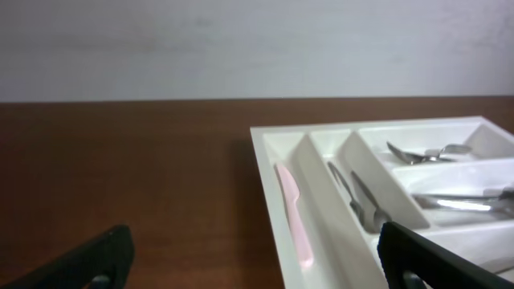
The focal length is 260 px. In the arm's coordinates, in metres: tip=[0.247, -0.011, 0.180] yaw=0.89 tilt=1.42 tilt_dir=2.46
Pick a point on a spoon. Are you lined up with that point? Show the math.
Spoon: pixel (381, 217)
Going straight down, the gripper lands: below the picture
Error right in the picture ~ 0.170 m
Error up in the picture ~ 0.170 m
Picture right, in the arm's axes = (cos(yaw), sin(yaw)) = (cos(0.89), sin(0.89)) = (0.629, 0.777)
Picture up, in the arm's axes = (-sin(yaw), cos(yaw)) = (-0.777, 0.629)
Move = error right * picture right + error up * picture up = 0.170 * (0.629, 0.777) + 0.170 * (-0.777, 0.629) = (-0.025, 0.239) m
Goal = tip + move = (0.247, -0.011) + (-0.025, 0.239) = (0.222, 0.228) m
Length of the move = sqrt((-0.025)**2 + 0.239**2) = 0.240 m
Lined up (within 0.02 m)? 0.240 >= 0.02, so no
